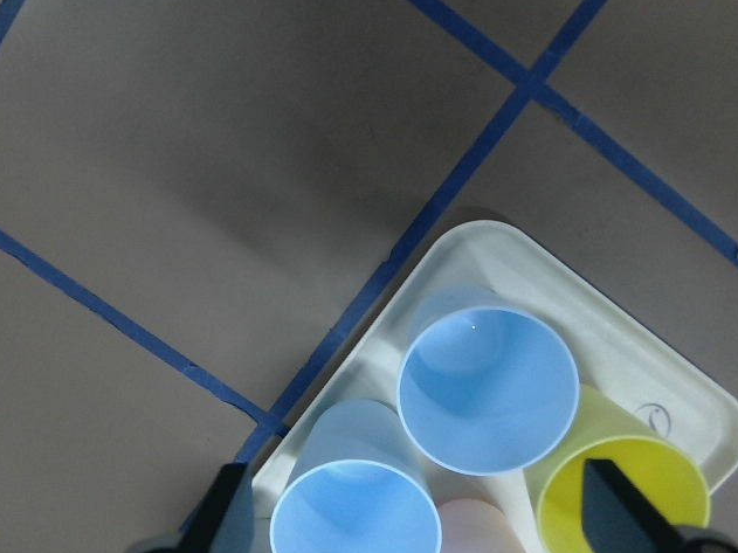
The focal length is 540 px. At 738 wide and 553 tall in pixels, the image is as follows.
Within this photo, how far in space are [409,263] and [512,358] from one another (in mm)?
76

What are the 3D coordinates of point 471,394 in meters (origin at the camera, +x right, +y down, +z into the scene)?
(0.056, 0.064, 0.293)

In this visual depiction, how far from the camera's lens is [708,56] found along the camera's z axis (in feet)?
0.918

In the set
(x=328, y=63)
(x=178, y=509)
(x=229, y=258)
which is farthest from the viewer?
(x=178, y=509)

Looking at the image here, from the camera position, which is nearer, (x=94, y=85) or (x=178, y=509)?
(x=94, y=85)

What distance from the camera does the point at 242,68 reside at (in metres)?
0.283

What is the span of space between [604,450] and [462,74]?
0.205 meters

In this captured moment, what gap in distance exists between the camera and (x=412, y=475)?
238mm

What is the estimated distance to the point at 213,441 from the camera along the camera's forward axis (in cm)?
32.7

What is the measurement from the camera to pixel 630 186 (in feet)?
0.965

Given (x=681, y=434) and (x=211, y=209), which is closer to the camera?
(x=211, y=209)

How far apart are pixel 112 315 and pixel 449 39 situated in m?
0.239

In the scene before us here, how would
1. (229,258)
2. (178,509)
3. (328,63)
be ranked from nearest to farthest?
1. (328,63)
2. (229,258)
3. (178,509)

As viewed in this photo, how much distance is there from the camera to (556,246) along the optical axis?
0.989 ft

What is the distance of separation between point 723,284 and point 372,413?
21.0 centimetres

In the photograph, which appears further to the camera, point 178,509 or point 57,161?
point 178,509

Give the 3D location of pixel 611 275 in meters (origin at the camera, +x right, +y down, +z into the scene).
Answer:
(0.136, -0.001, 0.304)

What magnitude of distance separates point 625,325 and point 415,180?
14.4 cm

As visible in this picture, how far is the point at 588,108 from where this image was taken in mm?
286

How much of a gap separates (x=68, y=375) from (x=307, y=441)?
0.493 feet

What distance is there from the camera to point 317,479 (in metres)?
0.299

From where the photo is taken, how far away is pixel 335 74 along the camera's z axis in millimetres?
284

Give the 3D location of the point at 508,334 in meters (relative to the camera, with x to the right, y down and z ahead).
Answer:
(0.075, 0.031, 0.290)
